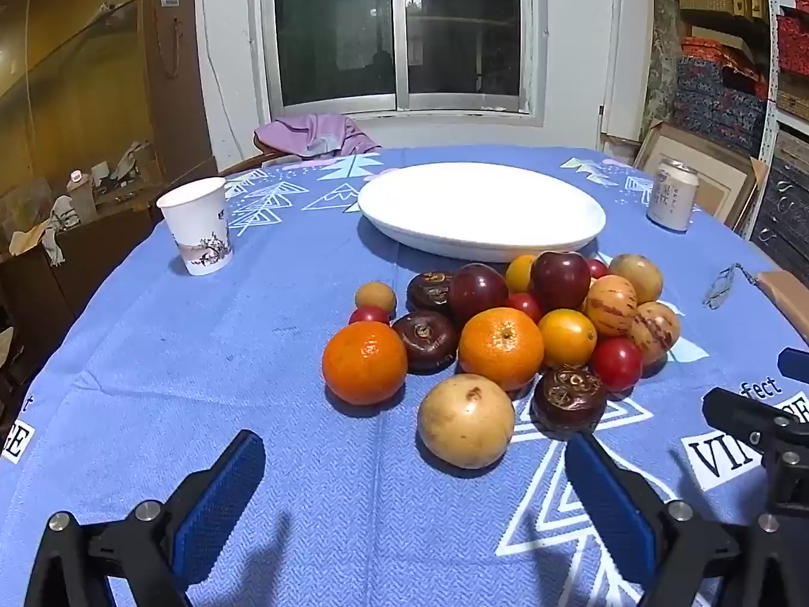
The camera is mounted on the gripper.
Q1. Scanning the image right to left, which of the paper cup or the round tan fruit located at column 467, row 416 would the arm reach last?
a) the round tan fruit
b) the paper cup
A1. b) the paper cup

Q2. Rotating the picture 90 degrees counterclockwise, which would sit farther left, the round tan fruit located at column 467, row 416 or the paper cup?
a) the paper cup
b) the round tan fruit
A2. a) the paper cup

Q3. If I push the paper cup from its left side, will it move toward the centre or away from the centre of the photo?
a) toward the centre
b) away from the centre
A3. a) toward the centre

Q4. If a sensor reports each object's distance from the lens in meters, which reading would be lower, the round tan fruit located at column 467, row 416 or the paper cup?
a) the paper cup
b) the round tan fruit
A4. b) the round tan fruit

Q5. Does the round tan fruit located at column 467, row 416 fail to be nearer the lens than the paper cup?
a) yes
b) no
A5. b) no

